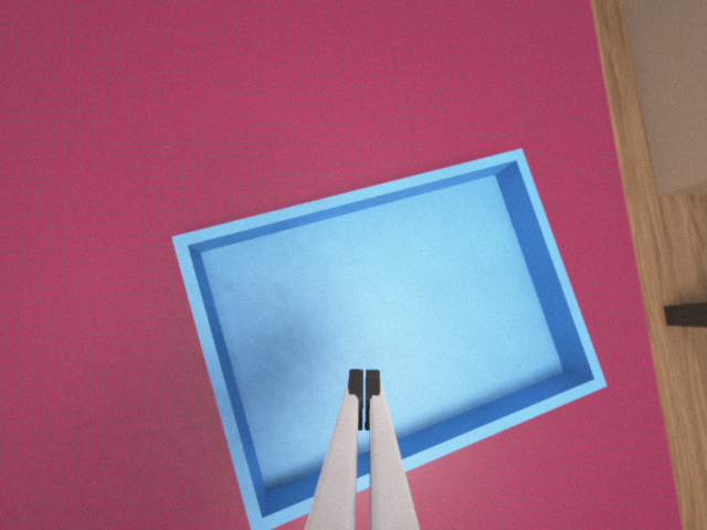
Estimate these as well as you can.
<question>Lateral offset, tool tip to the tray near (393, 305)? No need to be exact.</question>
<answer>2 centimetres right</answer>
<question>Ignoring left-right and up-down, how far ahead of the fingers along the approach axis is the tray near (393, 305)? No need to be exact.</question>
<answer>13 centimetres</answer>
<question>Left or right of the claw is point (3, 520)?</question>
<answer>Left</answer>
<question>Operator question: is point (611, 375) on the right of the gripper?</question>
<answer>Yes</answer>
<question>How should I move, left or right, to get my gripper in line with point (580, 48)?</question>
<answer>Right</answer>
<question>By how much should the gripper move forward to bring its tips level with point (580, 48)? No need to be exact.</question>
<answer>28 centimetres</answer>
